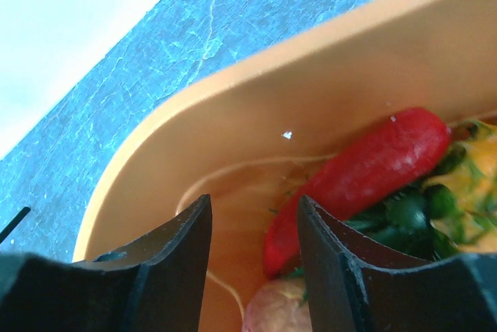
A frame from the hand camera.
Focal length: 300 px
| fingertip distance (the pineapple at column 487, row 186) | 9.6 cm |
